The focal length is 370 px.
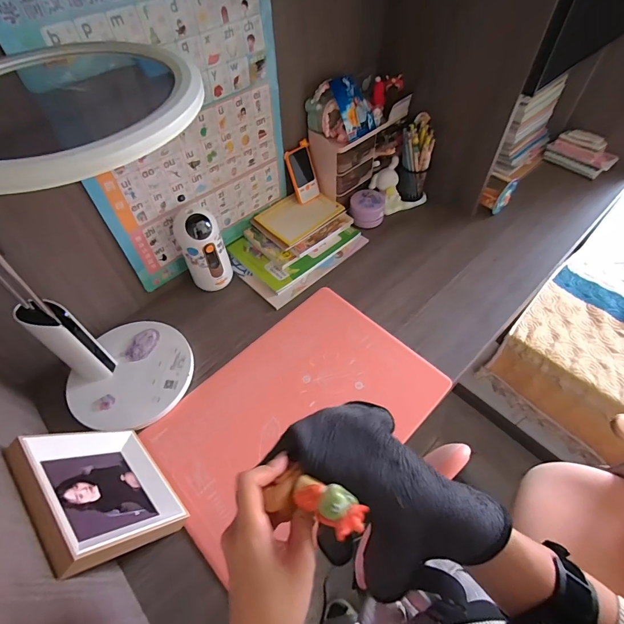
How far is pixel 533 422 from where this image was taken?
1.136 m

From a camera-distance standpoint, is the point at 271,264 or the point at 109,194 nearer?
the point at 109,194

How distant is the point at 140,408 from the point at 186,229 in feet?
1.052

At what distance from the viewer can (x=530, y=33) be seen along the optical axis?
0.599m

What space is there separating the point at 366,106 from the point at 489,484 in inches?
44.34

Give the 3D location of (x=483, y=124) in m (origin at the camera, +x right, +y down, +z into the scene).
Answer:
(0.345, -0.379, 0.738)

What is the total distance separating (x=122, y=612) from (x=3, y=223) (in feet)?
1.703

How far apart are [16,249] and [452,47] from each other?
84.6cm

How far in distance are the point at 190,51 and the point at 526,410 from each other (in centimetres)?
123.4

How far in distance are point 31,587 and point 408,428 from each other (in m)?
0.499

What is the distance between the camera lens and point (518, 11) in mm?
603

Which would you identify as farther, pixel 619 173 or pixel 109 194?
pixel 619 173

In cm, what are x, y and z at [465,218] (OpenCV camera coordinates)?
(36.1, -21.9, 85.9)

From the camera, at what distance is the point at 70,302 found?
0.653 meters

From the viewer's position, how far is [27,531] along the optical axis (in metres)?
0.383

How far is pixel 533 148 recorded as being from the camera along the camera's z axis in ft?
3.258

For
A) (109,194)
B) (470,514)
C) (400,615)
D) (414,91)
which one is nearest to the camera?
(470,514)

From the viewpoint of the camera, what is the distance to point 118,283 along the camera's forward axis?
27.10 inches

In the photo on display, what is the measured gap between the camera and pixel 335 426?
0.284 metres

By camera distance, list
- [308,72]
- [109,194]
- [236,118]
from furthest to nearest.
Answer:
1. [308,72]
2. [236,118]
3. [109,194]

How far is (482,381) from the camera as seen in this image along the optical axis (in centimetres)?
120.6

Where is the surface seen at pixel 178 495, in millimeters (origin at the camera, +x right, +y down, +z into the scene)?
(-196, 270, 539)

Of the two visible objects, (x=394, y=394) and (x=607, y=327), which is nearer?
(x=394, y=394)
